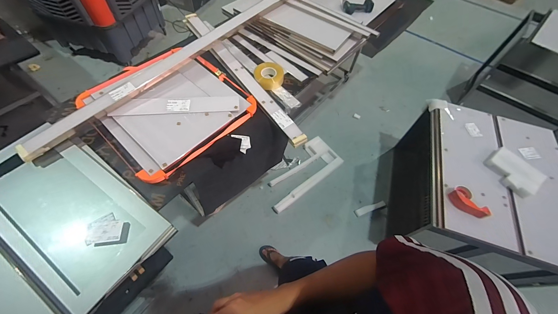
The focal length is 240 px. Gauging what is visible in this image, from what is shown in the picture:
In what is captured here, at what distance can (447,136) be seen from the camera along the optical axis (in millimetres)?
1358

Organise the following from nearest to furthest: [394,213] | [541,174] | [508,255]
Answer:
1. [508,255]
2. [541,174]
3. [394,213]

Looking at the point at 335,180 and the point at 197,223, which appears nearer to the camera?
the point at 197,223

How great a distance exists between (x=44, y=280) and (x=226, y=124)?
2.626 feet

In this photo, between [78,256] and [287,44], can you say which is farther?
[287,44]

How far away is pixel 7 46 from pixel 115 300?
158.8 cm

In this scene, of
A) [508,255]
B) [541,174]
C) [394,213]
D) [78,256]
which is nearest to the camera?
[78,256]

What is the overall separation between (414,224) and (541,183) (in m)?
0.67

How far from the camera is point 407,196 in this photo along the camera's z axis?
1.69 meters

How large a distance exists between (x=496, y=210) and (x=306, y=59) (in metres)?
1.25

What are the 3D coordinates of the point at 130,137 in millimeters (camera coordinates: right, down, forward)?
(-641, -84, 1020)

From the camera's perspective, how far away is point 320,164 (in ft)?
6.12

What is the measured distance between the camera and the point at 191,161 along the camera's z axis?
1.00m

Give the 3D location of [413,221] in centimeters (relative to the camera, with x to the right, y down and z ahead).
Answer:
(92.1, 44.2, 161.4)

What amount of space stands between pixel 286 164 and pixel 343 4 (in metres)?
1.21

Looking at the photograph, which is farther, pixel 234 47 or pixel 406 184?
pixel 406 184

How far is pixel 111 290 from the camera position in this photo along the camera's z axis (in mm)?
716

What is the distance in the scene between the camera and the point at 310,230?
5.216 feet

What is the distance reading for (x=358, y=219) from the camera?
5.399 ft

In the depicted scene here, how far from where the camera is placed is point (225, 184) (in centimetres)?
118.5

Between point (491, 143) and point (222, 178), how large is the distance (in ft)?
4.92

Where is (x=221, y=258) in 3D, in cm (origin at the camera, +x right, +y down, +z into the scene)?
(-35.8, 63.7, 147.2)

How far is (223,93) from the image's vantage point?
46.33 inches
